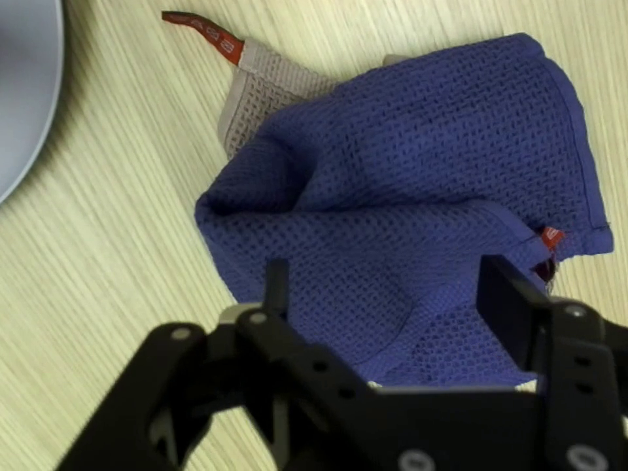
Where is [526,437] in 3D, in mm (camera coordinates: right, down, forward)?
(38, 36, 87)

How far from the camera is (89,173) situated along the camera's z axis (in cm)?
26.8

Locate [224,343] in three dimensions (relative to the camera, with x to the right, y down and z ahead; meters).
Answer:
(-0.023, 0.027, 0.120)

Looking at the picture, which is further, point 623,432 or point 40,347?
point 40,347

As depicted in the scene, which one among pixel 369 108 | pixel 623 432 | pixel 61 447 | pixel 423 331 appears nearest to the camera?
pixel 623 432

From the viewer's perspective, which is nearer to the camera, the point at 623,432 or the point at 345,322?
the point at 623,432

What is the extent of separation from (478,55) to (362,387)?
0.640 ft

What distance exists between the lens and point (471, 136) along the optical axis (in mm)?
222

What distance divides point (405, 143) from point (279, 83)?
3.13 inches

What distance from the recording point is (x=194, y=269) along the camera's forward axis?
29.3cm

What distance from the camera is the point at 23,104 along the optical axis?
0.246m

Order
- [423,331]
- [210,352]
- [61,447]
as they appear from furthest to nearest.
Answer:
[61,447] > [423,331] > [210,352]

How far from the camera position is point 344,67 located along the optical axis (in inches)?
10.16

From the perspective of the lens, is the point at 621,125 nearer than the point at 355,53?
No

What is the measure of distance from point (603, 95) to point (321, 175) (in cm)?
17.3

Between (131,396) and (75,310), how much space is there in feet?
0.771

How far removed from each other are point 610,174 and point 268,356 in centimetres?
27.2

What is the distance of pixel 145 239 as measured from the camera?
284mm

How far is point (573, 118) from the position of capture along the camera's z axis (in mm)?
227

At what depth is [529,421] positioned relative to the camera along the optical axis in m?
0.090

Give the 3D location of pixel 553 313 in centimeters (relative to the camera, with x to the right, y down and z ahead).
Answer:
(6.2, 2.0, 12.7)

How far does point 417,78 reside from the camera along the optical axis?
225mm

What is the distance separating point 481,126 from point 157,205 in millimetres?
179
